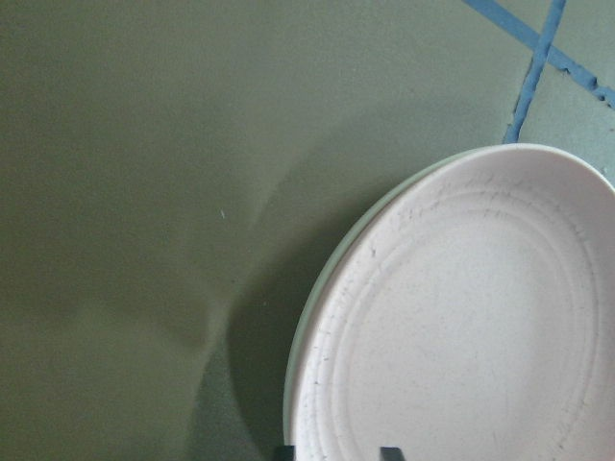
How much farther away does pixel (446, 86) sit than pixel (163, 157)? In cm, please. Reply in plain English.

My estimate is 4.5 cm.

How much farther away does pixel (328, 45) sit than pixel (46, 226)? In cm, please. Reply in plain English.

My estimate is 3.2 cm.

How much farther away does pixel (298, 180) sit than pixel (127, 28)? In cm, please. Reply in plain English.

My estimate is 3.2 cm.

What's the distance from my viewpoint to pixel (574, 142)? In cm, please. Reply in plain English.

About 26.0 cm.

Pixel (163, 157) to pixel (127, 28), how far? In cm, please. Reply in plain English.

Just about 4.9 cm.

